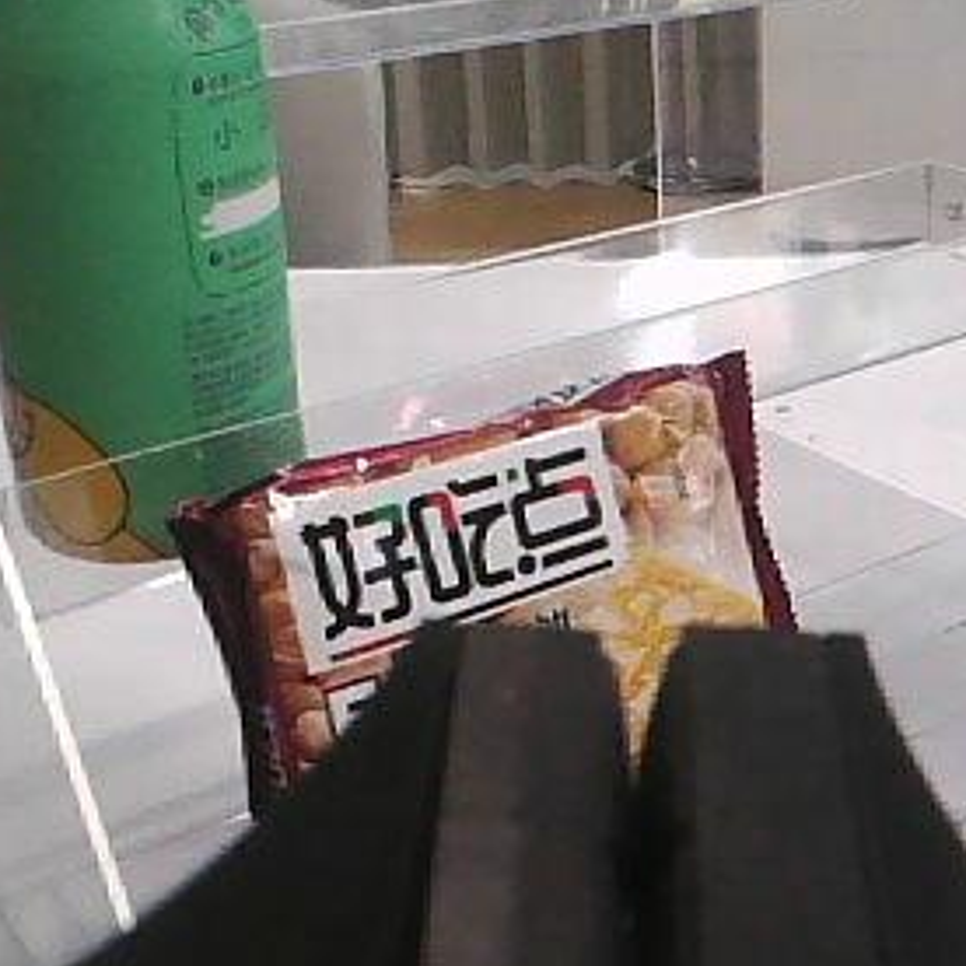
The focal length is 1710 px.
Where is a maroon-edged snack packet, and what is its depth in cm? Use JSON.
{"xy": [596, 509], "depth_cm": 38.6}
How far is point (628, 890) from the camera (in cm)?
9.0
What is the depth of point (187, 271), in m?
0.365
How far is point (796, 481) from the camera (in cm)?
65.9
